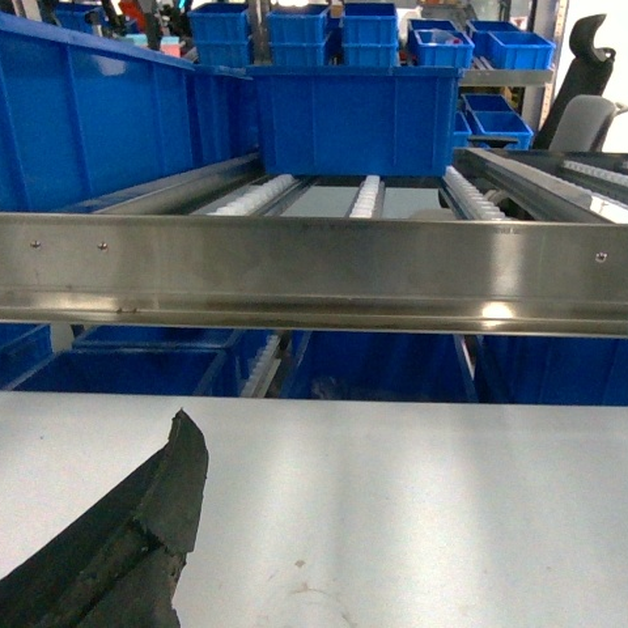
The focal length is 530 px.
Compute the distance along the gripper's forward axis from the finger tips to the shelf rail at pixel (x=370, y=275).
12.8 inches
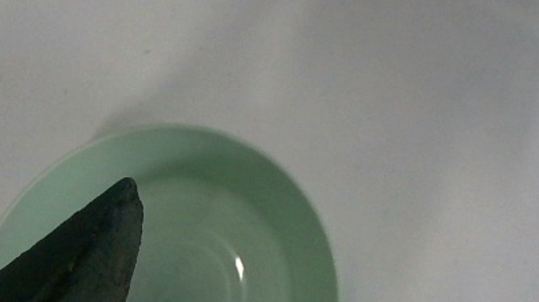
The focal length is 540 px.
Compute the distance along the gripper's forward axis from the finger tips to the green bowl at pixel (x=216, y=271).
3.0 inches
